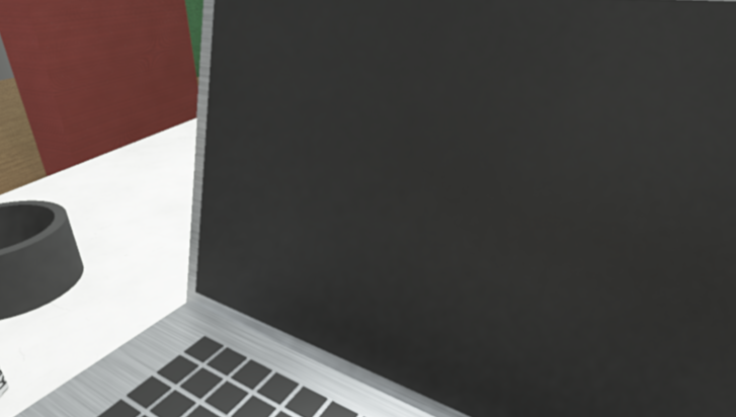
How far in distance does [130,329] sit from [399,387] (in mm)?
187

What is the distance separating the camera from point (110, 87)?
2.013 metres

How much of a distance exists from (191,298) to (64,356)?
81 millimetres

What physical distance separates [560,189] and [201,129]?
210 mm

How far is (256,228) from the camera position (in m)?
0.284

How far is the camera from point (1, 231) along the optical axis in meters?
0.374

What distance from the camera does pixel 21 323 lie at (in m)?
0.319

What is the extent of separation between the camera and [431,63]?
219mm

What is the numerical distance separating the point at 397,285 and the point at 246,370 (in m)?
0.101

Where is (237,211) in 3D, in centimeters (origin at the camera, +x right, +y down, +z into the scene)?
(-7.9, 0.2, 29.0)

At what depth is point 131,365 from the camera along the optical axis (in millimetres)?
270

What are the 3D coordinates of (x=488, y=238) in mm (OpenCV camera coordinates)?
(54, 13, 216)

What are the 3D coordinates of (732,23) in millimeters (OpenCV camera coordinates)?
(124, -63, 166)

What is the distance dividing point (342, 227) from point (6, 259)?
230 millimetres

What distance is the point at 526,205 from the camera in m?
0.206

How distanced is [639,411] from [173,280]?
31.1 centimetres

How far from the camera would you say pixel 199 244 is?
1.017ft

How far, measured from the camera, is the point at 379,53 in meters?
0.231
